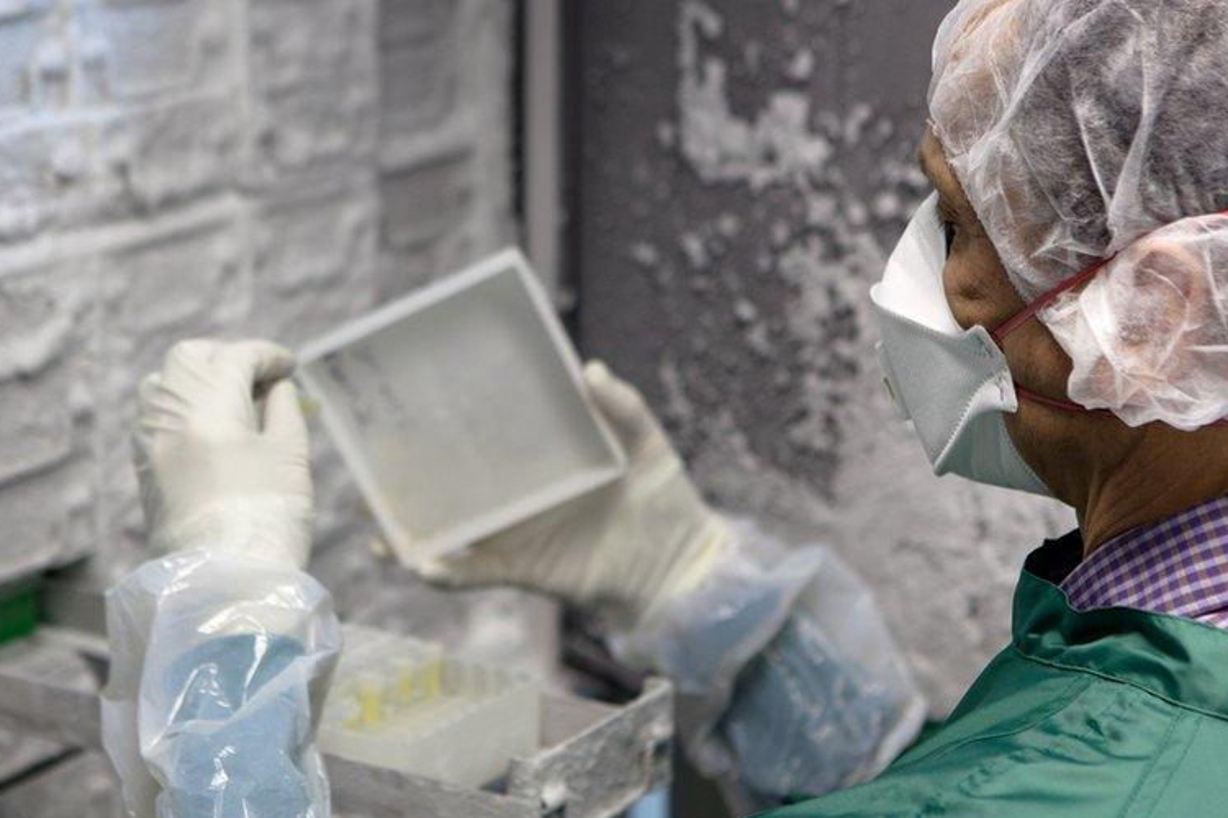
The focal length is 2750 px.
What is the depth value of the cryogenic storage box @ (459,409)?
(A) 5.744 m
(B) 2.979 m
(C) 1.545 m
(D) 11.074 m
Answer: (C) 1.545 m
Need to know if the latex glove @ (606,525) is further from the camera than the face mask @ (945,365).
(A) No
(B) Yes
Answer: (B) Yes
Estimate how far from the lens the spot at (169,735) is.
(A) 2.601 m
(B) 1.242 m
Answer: (B) 1.242 m
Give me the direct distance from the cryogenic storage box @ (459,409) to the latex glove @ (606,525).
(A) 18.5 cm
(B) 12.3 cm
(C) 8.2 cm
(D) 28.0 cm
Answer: (B) 12.3 cm
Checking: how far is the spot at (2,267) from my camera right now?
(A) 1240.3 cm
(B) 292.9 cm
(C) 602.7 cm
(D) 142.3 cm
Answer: (D) 142.3 cm
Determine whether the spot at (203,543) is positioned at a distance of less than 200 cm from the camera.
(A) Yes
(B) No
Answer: (A) Yes
